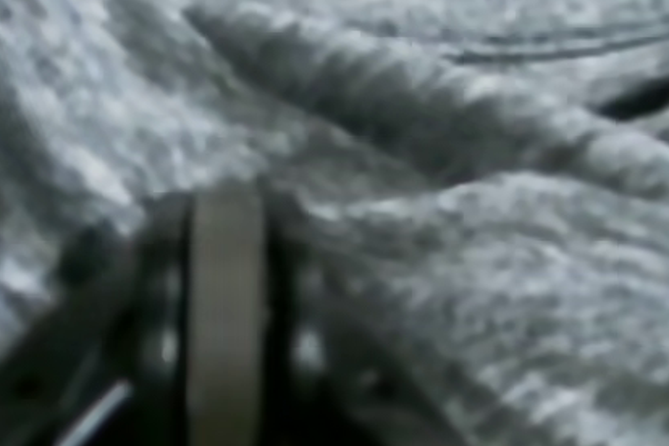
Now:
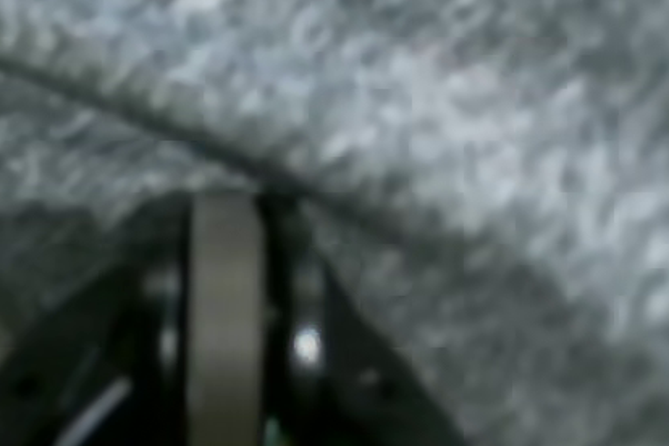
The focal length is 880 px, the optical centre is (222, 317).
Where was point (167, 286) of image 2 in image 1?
on the gripper
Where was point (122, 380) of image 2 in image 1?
on the gripper
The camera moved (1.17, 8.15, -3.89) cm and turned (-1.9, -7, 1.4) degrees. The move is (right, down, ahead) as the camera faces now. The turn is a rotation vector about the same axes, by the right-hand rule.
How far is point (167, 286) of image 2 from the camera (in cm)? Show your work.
In image 1: it moves with the camera, so can't triangulate
Depth ≈ 10.0 cm
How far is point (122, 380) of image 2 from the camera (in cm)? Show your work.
In image 1: it moves with the camera, so can't triangulate
Depth ≈ 9.1 cm
